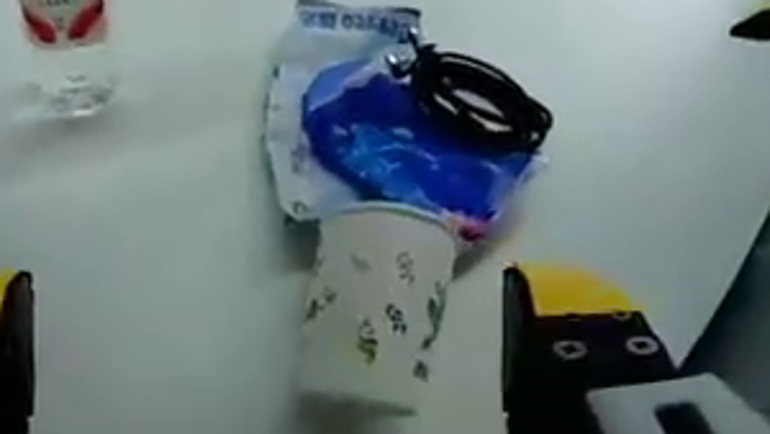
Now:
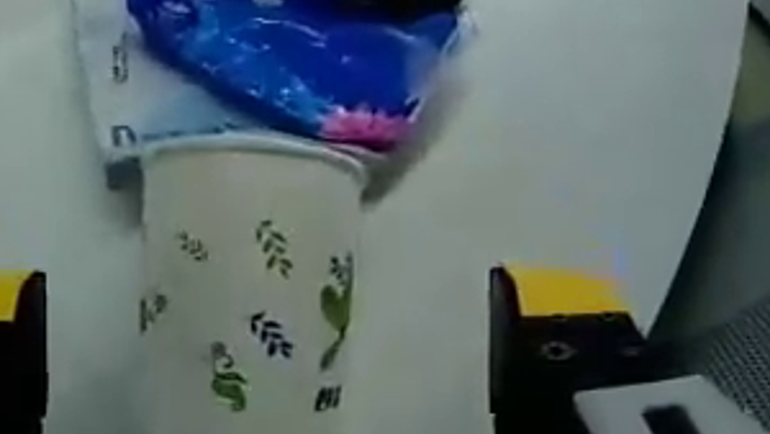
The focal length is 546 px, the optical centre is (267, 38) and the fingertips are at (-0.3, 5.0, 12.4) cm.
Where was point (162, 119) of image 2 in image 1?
[327, 201]
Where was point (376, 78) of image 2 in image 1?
[470, 193]
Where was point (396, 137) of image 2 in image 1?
[480, 232]
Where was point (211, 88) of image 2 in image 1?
[359, 187]
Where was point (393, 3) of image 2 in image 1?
[489, 142]
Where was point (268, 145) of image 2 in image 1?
[404, 209]
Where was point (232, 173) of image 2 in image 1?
[386, 223]
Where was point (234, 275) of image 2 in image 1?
[380, 279]
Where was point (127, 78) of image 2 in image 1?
[302, 172]
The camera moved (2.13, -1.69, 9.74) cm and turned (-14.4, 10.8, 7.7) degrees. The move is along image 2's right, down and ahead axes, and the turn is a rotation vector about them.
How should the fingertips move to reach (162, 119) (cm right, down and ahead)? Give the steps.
Match in image 1: (327, 201)
Lens distortion: small
Corrected for the turn = (327, 201) rotated by (14.4, -10.8, -7.7) degrees = (235, 57)
Parallax in x = 235 - 162 = 73 px
Pixels from centre = 235 - 267 = -32 px
Depth = (focal length × move right - pixels from centre × move ahead) / parallax = (546 × 2.13 - (-32) × 9.74) / 73 = (1162.98 - (-311.68)) / 73 = 1474.66 / 73 = 20.2 cm
Right of the camera = (x - centre x) × depth / focal length = (162 - 267) × 20.2 / 546 = -3.9 cm
Down from the camera = (y - centre y) × depth / focal length = (119 - 38) × 20.2 / 546 = 3.0 cm
Offset = (right, down, depth) - fingertips = (-3.9, 3.0, 20.2) - (-0.3, 5.0, 12.4) = (-3.6, -2.0, 7.8) cm
Between the fingers? no
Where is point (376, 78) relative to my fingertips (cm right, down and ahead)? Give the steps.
Match in image 1: (470, 193)
Lens distortion: too large to triangulate
Estimated depth ≈ 21.6 cm
Right of the camera = (x - centre x) × depth / focal length = (376 - 267) × 21.6 / 546 = 4.3 cm
Down from the camera = (y - centre y) × depth / focal length = (78 - 38) × 21.6 / 546 = 1.6 cm
Offset = (right, down, depth) - fingertips = (4.3, 1.6, 21.6) - (-0.3, 5.0, 12.4) = (4.6, -3.4, 9.2) cm
Between the fingers? no
